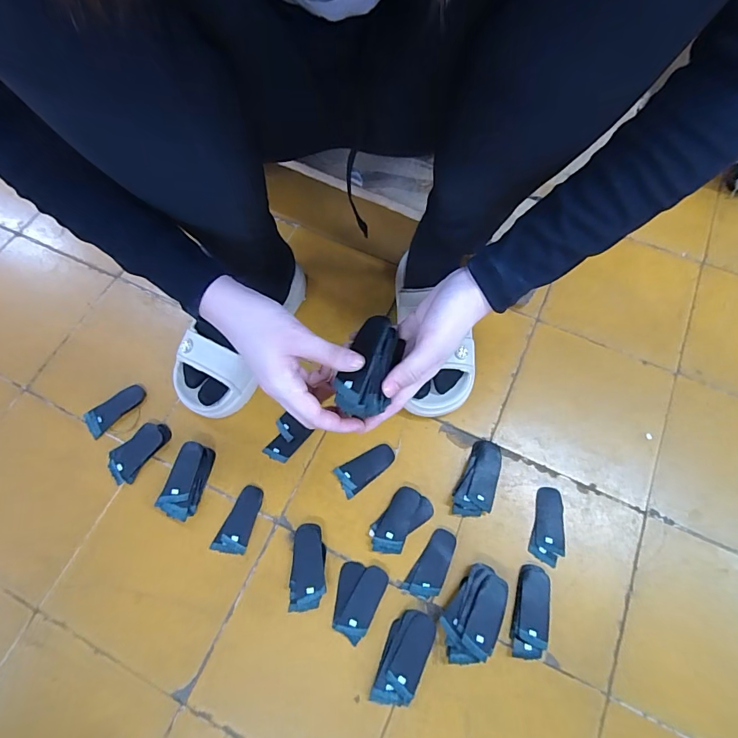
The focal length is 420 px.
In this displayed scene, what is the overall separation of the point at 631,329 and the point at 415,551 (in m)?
0.429

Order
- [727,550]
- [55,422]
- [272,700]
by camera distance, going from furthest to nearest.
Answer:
[55,422]
[727,550]
[272,700]

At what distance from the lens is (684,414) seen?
0.550 m

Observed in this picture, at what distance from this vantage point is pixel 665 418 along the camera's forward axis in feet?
1.810

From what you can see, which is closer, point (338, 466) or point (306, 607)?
point (306, 607)

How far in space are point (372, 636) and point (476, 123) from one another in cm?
51.2

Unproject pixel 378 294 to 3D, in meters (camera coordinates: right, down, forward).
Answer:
(0.015, -0.114, 0.638)

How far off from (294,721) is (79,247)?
0.693 metres

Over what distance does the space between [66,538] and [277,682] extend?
0.984ft

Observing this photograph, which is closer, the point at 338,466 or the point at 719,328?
the point at 338,466

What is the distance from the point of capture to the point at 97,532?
1.661ft

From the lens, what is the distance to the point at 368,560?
0.487 meters

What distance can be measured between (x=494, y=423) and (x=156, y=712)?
1.628ft

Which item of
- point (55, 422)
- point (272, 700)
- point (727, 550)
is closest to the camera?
point (272, 700)

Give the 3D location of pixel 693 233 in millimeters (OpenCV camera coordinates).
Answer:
(504, -210, 651)

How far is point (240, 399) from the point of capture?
547 mm

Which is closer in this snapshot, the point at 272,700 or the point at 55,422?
the point at 272,700

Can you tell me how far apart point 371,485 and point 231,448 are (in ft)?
0.611

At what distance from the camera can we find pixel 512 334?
1.973 feet

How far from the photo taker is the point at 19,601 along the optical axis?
1.572 feet

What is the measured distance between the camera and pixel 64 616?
18.58 inches

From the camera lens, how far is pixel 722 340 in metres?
0.581

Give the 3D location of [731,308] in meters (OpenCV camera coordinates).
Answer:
(0.517, -0.086, 0.597)
